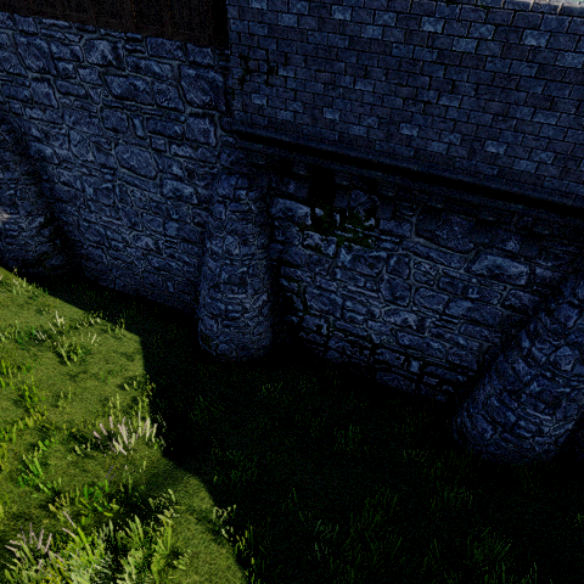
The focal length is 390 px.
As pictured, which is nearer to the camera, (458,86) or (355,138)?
(458,86)

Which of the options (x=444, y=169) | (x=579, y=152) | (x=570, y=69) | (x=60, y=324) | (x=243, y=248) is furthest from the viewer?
(x=60, y=324)

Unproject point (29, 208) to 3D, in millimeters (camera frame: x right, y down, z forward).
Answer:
(-8489, -2629, 13530)

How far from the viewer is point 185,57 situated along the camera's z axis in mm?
9045

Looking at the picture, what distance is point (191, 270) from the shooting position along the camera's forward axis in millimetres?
12657

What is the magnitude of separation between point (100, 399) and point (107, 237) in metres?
5.91

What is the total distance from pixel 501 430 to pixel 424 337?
112 inches

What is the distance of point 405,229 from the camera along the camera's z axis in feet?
28.5

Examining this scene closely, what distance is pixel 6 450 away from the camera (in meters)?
7.90

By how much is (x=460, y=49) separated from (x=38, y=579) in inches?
406

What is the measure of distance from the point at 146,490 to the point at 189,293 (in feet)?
22.7

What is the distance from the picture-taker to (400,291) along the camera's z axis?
31.4 feet

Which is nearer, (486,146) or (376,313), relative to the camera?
(486,146)

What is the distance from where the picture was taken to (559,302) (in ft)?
24.4

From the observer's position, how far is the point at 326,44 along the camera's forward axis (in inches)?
282

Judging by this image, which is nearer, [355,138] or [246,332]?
[355,138]

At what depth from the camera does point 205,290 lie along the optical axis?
1100 centimetres

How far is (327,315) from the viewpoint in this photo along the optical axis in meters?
11.1

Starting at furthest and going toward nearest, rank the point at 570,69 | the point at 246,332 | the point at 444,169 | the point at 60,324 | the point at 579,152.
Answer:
the point at 60,324 > the point at 246,332 > the point at 444,169 > the point at 579,152 > the point at 570,69

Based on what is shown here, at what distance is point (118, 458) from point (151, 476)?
102cm

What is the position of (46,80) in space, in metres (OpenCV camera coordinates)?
(-6.38, -5.45, 11.17)

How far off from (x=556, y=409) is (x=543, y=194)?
4375 mm

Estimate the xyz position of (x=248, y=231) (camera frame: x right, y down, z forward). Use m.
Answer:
(-1.06, -1.47, 10.05)
